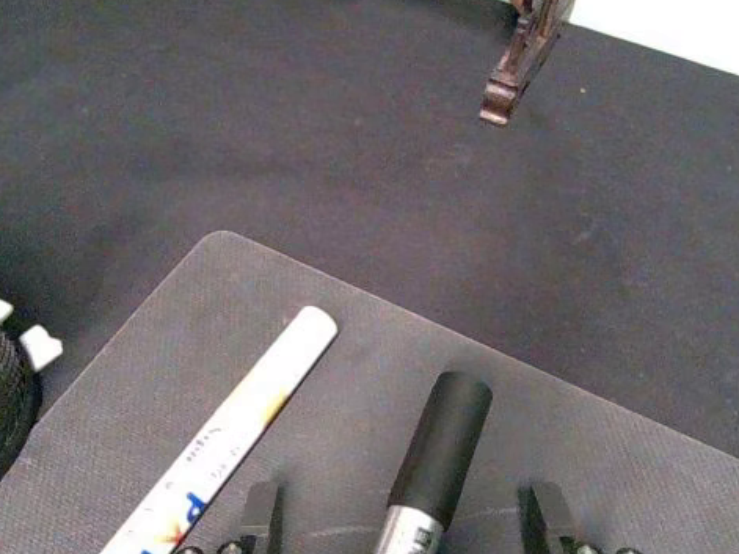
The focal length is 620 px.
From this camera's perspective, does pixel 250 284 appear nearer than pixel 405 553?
No

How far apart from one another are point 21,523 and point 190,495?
54mm

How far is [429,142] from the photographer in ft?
0.923

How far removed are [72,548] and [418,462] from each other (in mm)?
103

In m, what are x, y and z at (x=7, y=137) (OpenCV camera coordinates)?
(-0.161, -0.062, 0.277)

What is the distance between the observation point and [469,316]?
22.6 cm

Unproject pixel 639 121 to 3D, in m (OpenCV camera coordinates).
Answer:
(0.127, -0.073, 0.292)

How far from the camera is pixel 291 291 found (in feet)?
0.755

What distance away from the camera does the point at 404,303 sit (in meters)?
0.229

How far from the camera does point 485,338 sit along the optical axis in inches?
8.68

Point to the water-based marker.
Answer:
[441, 429]

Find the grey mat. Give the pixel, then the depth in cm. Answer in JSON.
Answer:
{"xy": [631, 462], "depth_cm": 19.4}

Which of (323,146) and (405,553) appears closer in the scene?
(405,553)

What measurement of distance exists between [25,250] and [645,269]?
0.241 meters

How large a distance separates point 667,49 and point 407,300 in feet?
0.695

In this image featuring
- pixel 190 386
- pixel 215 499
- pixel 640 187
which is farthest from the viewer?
pixel 640 187

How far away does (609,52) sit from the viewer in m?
0.324

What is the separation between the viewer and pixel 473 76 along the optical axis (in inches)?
12.23

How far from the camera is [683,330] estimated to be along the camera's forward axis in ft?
0.735
